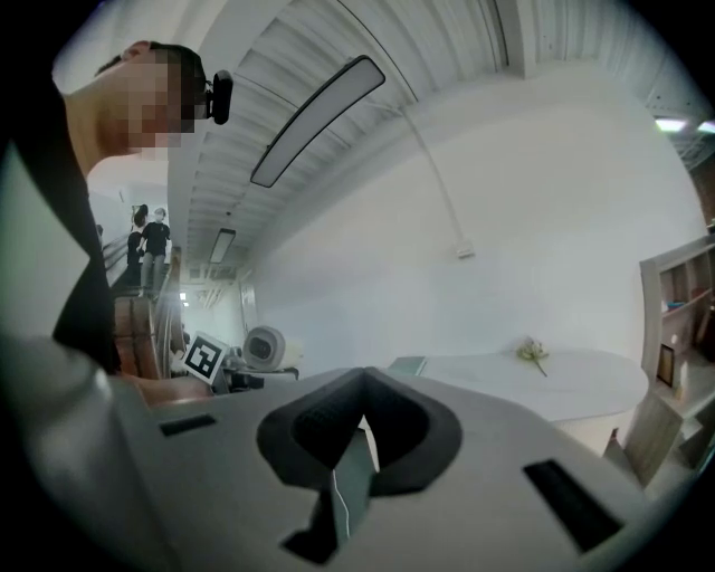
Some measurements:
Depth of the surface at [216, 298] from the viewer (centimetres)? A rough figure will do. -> approximately 471cm
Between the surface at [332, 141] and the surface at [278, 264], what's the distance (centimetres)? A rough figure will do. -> approximately 161cm
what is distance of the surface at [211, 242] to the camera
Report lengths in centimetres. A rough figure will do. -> approximately 253cm
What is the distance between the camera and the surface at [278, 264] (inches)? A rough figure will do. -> approximately 85in
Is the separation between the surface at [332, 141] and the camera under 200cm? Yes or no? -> yes
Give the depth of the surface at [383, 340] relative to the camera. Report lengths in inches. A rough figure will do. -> approximately 45in
